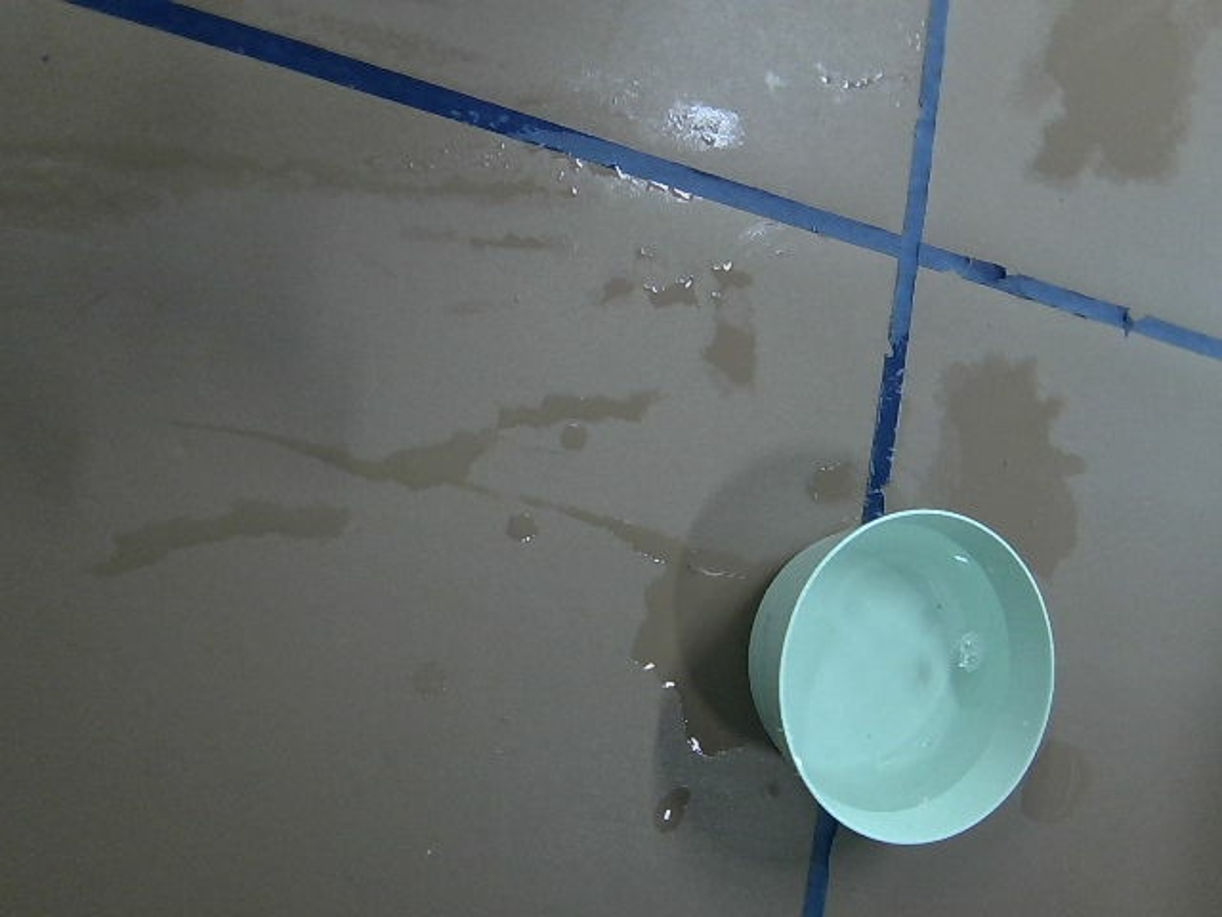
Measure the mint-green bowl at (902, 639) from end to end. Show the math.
Actual span ≈ 11.5 cm
Opposite edges: (851, 532), (968, 825)
Span in the image = √((968 − 851)² + (825 − 532)²) = 315 px
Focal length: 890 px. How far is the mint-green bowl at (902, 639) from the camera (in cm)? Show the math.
Distance = focal length × actual span / span in the image = 890 × 11.5 / 315 = 32.5 cm
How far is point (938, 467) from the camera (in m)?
0.377
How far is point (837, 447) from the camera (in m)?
0.360
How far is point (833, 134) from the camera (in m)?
0.363
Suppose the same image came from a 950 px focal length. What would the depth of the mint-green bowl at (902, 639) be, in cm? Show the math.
Distance = focal length × actual span / span in the image = 950 × 11.5 / 315 = 34.7 cm
